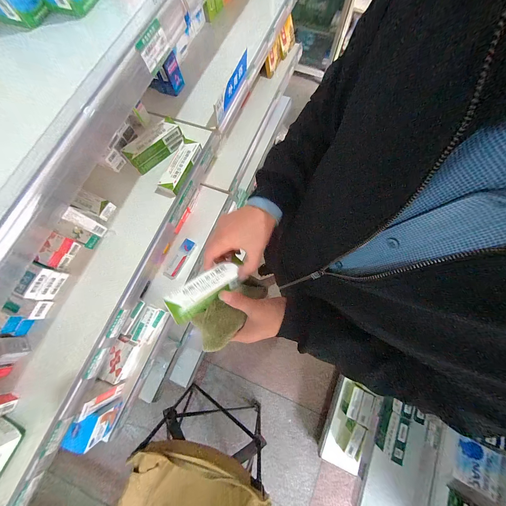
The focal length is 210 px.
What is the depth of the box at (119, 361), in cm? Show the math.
Edges: (128, 339), (108, 383)
Actual size ≈ 14.9 cm
Apparent size = sqrt((128 - 108)^2 + (383 - 339)^2) = 48 px
Distance from the camera = focal length * actual size / apparent size = 210 * 14.9 / 48 = 65.2 cm
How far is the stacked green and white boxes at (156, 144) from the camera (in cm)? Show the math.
Edges: (130, 163), (179, 126)
Actual size ≈ 14.6 cm
Apparent size = sqrt((179 - 130)^2 + (163 - 126)^2) = 61 px
Distance from the camera = focal length * actual size / apparent size = 210 * 14.6 / 61 = 50.3 cm
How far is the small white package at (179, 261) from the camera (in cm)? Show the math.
Edges: (191, 240), (167, 277)
Actual size ≈ 15.7 cm
Apparent size = sqrt((191 - 167)^2 + (277 - 240)^2) = 44 px
Distance from the camera = focal length * actual size / apparent size = 210 * 15.7 / 44 = 74.9 cm
